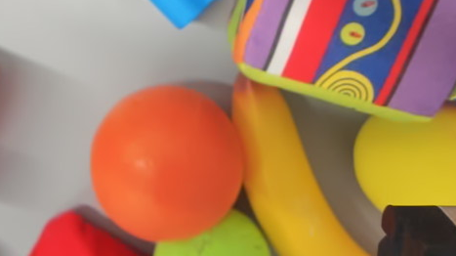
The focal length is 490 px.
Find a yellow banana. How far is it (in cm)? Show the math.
Pixel: (318, 252)
Edge pixels: (264, 228), (322, 195)
Span in pixels = √((322 − 264)² + (228 − 195)²) = 67 px
Actual span ≈ 3.4 cm
Depth = focal length × actual span / span in pixels = 490 × 3.4 / 67 = 24.9 cm
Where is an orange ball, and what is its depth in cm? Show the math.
Pixel: (167, 159)
Edge pixels: (167, 86), (167, 239)
Span in pixels = 239 − 86 = 153 px
Actual span ≈ 6.7 cm
Depth = focal length × actual span / span in pixels = 490 × 6.7 / 153 = 21.5 cm
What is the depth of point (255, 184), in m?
0.243
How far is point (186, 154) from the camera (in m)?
0.204
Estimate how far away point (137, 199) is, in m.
0.203
